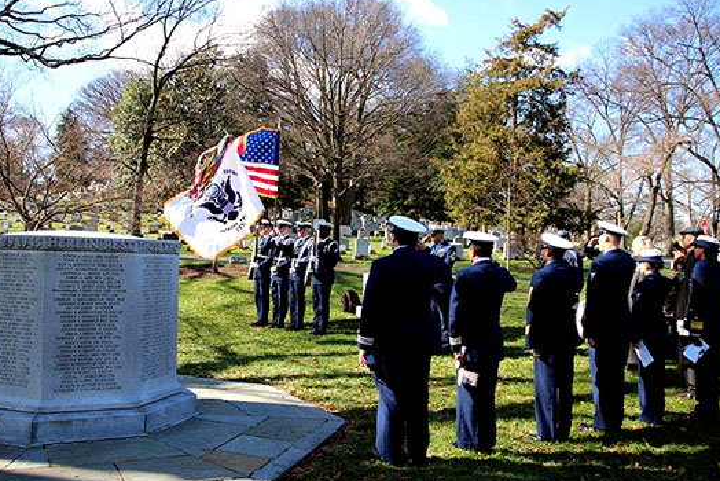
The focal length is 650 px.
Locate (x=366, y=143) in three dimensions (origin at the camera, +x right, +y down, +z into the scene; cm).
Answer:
(32, -515, 3427)

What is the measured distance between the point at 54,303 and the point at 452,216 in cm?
2931

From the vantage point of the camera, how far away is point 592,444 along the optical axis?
6230 millimetres

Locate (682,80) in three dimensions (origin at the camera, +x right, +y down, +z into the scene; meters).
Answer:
(20.48, -10.18, 41.25)

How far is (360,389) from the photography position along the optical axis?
8405mm

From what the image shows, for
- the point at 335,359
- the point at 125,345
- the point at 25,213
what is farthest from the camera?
the point at 25,213

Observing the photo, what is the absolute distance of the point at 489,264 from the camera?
6093 mm

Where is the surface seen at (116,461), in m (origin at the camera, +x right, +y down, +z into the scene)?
(-1.98, 1.79, 5.23)

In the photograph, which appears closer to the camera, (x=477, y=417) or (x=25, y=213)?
(x=477, y=417)

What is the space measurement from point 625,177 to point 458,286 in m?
39.8

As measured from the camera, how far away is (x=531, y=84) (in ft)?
101

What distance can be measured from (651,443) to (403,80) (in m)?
29.1

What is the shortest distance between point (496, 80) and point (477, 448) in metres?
29.3

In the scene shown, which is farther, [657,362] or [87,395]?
[657,362]

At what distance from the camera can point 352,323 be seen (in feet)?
45.3

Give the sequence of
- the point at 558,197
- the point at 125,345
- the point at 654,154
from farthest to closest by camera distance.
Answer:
the point at 654,154 → the point at 558,197 → the point at 125,345

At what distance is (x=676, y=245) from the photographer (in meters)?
9.70

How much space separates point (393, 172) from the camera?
37956mm

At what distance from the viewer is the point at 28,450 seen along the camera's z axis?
5441mm

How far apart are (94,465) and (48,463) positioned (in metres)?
0.36

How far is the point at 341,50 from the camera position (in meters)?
31.2

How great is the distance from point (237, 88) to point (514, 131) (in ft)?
47.3
